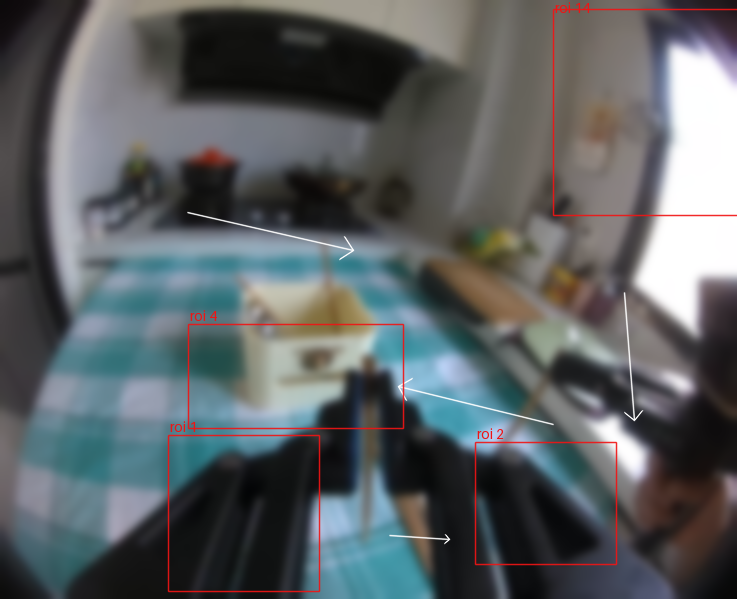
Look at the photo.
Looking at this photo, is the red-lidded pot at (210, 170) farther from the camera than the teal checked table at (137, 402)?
Yes.
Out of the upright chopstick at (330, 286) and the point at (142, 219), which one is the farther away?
It would be the point at (142, 219).
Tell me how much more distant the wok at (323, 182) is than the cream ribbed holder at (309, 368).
Roughly 530 mm farther from the camera.
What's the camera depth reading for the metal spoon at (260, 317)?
Somewhere near 370 mm.
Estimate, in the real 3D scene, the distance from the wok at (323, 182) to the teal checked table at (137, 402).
About 805 mm, straight-line.
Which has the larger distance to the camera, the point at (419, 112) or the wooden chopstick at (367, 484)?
the point at (419, 112)
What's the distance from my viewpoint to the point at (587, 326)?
Roughly 711 mm from the viewpoint.
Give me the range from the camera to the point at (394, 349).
529 mm from the camera.
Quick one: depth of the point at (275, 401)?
About 342 mm from the camera.
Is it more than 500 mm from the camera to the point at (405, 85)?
Yes.
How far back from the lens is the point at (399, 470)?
Its depth is about 67 mm.
